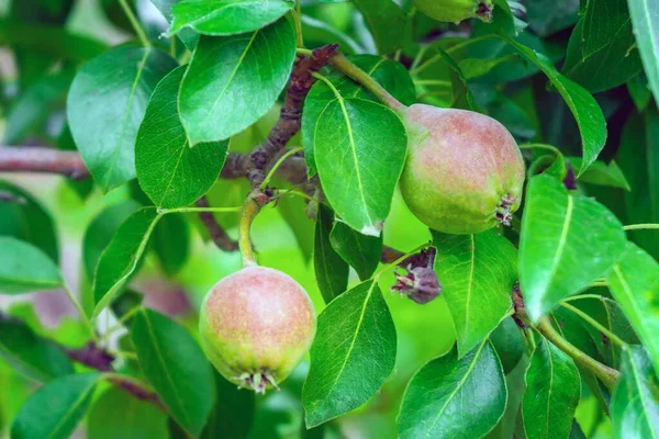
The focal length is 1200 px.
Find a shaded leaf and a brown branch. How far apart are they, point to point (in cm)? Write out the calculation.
Shaded leaf: at (359, 159), depth ≈ 40.0 cm
Brown branch: at (288, 113), depth ≈ 46.9 cm
Gap in the image plane ≈ 3.4 cm
Depth gap = 46.9 - 40.0 = 6.9 cm
Total distance = sqrt(gap in the image plane^2 + depth gap^2) = sqrt(3.4^2 + 6.9^2) = 7.7 cm
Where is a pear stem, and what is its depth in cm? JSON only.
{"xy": [366, 81], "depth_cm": 43.7}
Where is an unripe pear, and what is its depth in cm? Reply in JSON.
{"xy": [460, 170], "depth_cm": 38.6}
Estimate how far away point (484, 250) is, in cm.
41.5
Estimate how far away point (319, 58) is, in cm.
44.0
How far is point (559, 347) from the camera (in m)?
0.41
